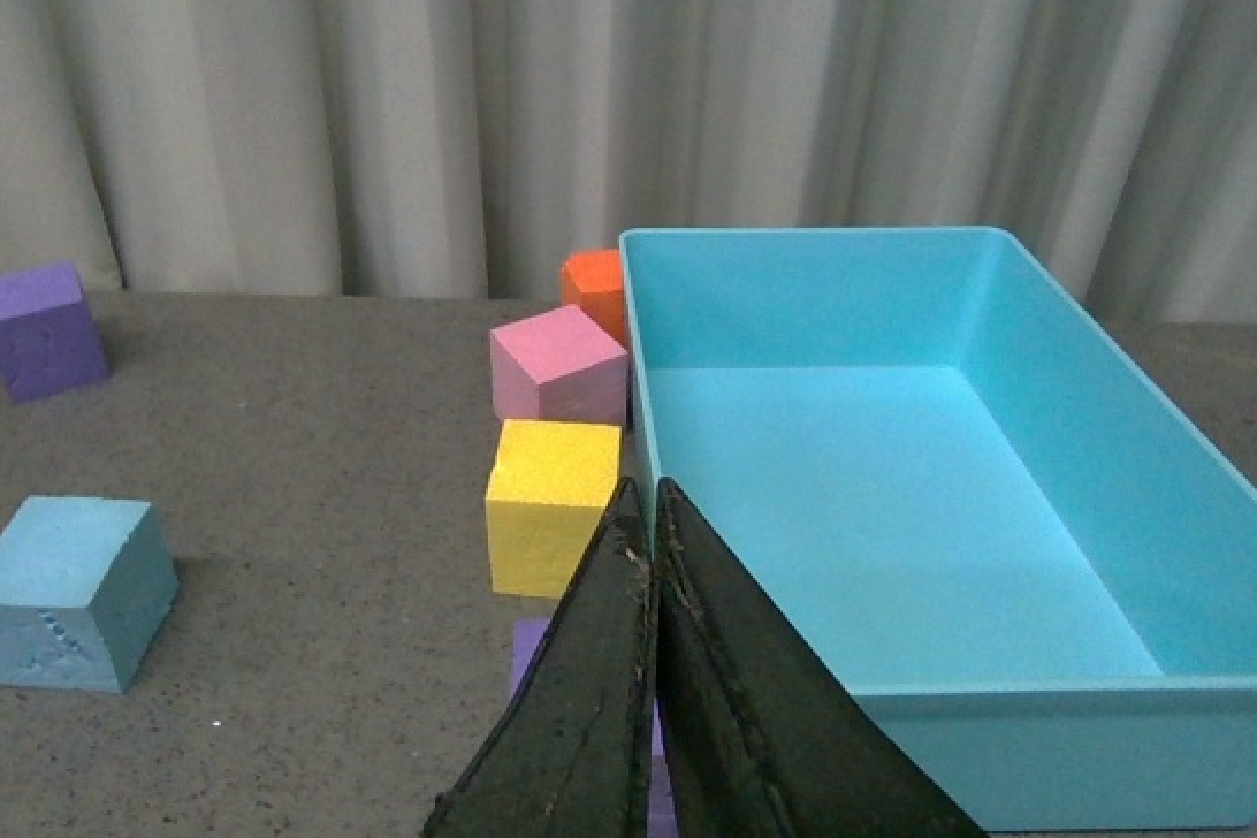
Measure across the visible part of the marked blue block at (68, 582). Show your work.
True size ≈ 8.1 cm
Edge pixels: (61, 686), (74, 497)
Apparent size = sqrt((74 - 61)^2 + (686 - 497)^2) = 189 px
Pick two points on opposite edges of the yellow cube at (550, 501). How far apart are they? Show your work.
True size ≈ 8.4 cm
Edge pixels: (544, 597), (556, 423)
Apparent size = sqrt((556 - 544)^2 + (597 - 423)^2) = 174 px
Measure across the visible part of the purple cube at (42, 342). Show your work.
True size ≈ 8.0 cm
Edge pixels: (21, 273), (57, 390)
Apparent size = sqrt((57 - 21)^2 + (390 - 273)^2) = 122 px
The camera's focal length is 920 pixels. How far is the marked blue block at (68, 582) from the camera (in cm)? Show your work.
Depth = focal length * true size / apparent size = 920 * 8.1 / 189 = 39.4 cm
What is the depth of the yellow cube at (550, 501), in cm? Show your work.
Depth = focal length * true size / apparent size = 920 * 8.4 / 174 = 44.4 cm
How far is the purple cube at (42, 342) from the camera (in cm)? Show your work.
Depth = focal length * true size / apparent size = 920 * 8.0 / 122 = 60.3 cm
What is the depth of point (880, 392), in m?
0.588
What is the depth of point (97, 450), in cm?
54.7
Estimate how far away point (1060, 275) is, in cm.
67.8
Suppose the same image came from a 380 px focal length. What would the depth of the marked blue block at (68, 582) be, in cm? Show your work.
Depth = focal length * true size / apparent size = 380 * 8.1 / 189 = 16.3 cm
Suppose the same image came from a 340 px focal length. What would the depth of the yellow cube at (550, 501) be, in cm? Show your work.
Depth = focal length * true size / apparent size = 340 * 8.4 / 174 = 16.4 cm
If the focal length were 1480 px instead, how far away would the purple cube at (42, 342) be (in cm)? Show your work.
Depth = focal length * true size / apparent size = 1480 * 8.0 / 122 = 97.0 cm
